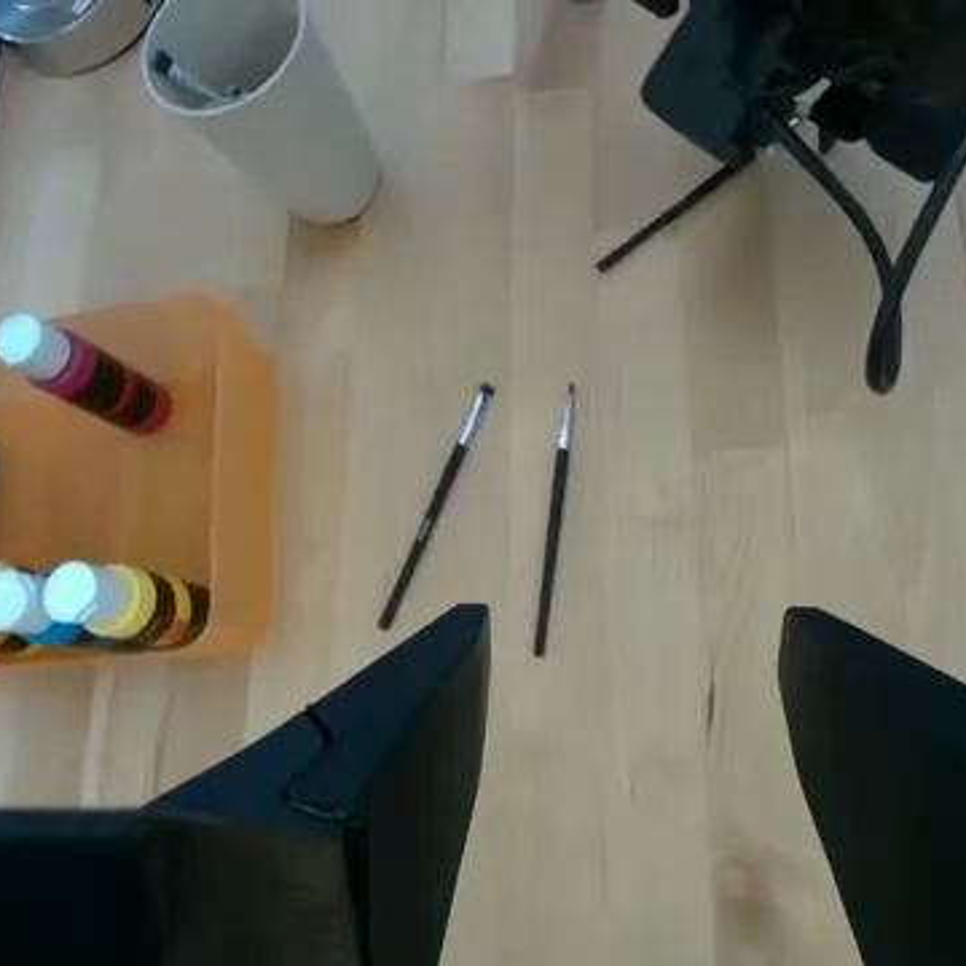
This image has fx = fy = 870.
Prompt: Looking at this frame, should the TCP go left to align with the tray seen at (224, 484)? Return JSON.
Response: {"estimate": true}

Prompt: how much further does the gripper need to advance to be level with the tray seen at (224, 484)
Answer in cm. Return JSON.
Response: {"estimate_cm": 29.9}

